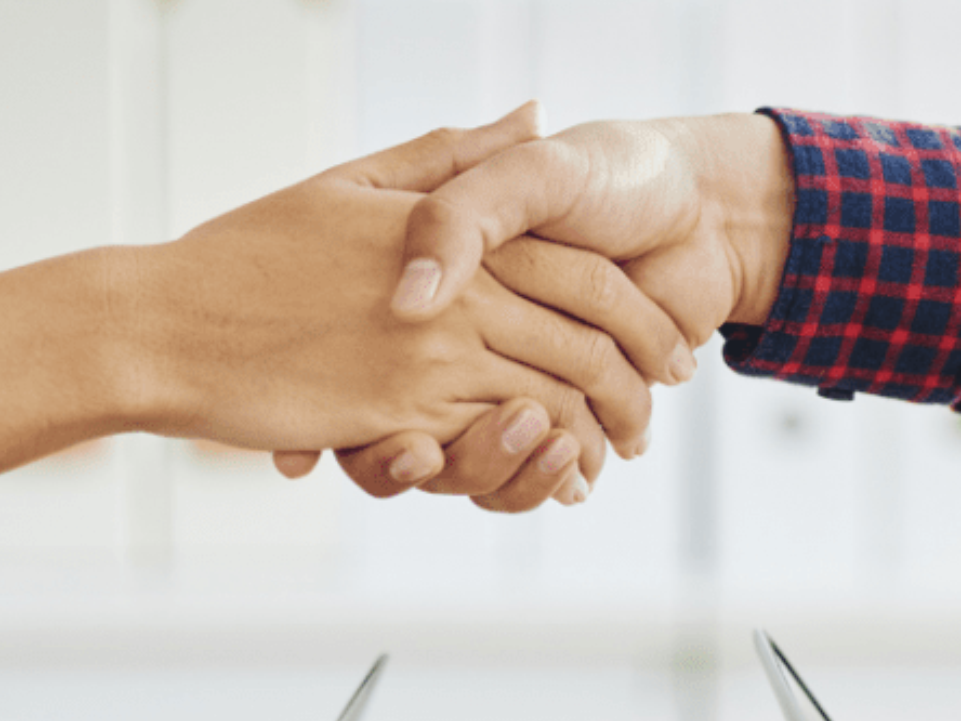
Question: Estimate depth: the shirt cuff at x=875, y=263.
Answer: 55.6 cm

